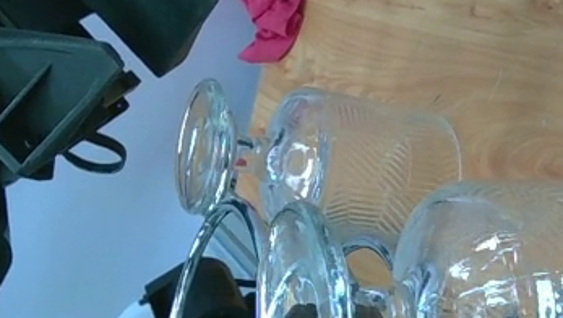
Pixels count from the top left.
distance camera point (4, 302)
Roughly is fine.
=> Maybe 84 centimeters.
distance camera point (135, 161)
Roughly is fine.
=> Maybe 86 centimeters.
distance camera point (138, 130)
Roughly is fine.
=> Maybe 85 centimeters.
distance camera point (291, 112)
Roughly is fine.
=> Maybe 31 centimeters.
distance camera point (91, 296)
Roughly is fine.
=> Maybe 89 centimeters.
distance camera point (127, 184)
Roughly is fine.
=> Maybe 87 centimeters.
